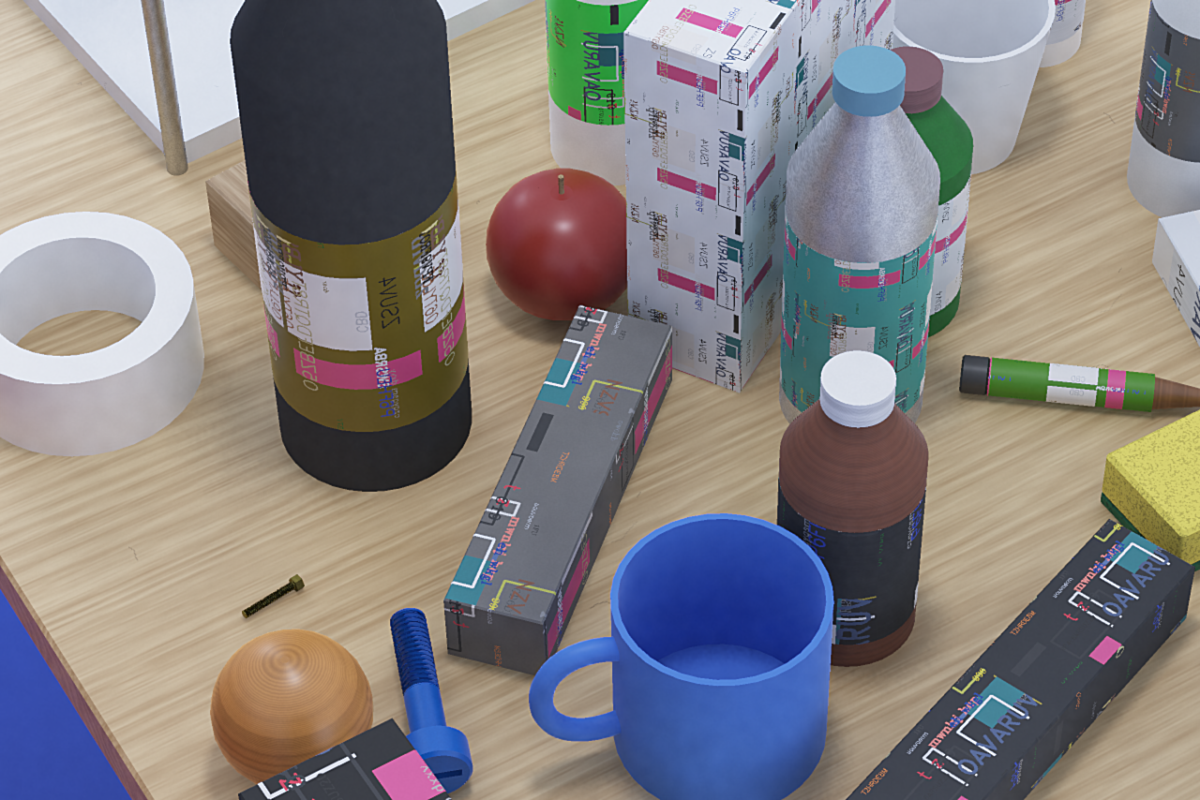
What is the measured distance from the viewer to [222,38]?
1.673 meters

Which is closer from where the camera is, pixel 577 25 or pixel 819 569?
pixel 819 569

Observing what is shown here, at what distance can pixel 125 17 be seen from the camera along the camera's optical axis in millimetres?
1686

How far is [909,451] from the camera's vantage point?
1.342 meters

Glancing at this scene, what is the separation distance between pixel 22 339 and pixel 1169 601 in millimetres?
546

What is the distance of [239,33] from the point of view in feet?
4.369

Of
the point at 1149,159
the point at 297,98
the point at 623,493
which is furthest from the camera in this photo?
the point at 1149,159

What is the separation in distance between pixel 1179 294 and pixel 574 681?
35.6cm

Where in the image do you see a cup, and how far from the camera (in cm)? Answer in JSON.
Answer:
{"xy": [985, 81], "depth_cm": 156.0}

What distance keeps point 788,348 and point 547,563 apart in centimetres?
15.8

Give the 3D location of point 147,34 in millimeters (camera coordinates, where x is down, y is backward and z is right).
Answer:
(-173, -1562, -213)

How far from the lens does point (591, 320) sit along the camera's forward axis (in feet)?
4.926

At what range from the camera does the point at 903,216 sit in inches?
54.92

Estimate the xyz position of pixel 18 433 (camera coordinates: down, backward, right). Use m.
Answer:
(0.015, -1.498, -0.263)

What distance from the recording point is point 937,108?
1.466 meters

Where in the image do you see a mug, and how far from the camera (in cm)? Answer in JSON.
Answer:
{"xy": [716, 629], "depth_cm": 140.8}

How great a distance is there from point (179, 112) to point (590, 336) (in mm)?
252

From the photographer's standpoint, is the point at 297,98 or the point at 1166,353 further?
the point at 1166,353

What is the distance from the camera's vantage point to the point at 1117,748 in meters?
1.379
